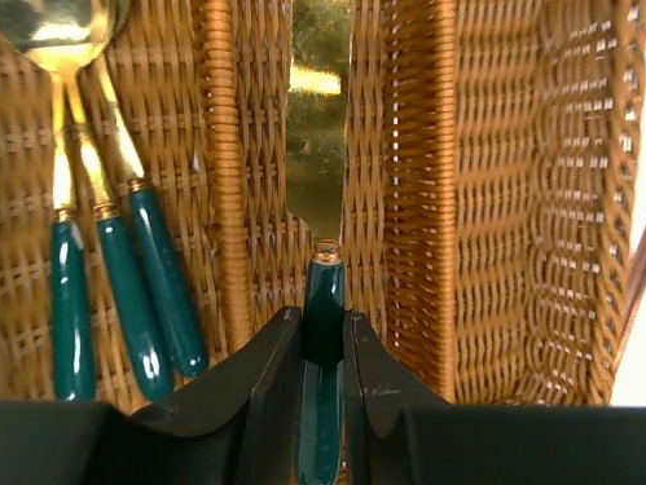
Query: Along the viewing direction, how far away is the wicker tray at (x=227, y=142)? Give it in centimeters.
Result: 16.9 cm
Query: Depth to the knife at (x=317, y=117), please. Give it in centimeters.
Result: 11.9 cm
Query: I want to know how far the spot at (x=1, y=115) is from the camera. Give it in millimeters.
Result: 189 mm
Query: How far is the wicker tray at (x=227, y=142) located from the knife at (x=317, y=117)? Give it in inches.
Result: 2.3 in
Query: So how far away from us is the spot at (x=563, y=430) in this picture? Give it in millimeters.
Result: 32 mm
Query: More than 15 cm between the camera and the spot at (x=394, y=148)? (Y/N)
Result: Y
